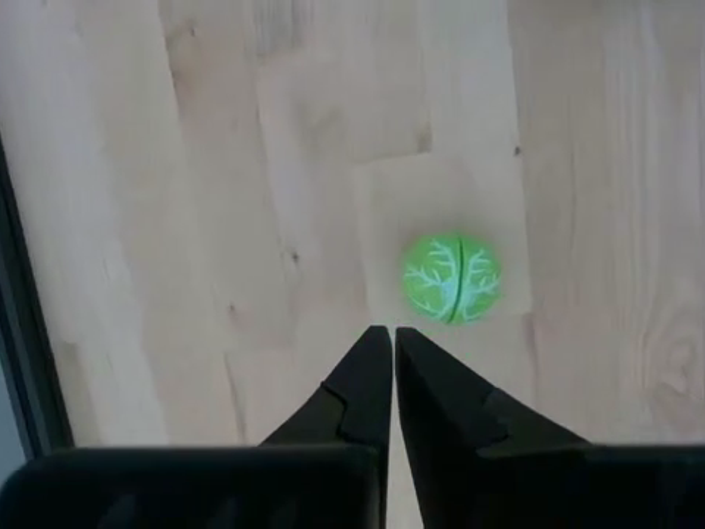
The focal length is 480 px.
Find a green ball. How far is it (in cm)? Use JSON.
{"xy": [451, 263], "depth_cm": 23.4}
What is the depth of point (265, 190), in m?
0.276
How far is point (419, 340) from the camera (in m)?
0.098
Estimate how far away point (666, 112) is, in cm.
25.0
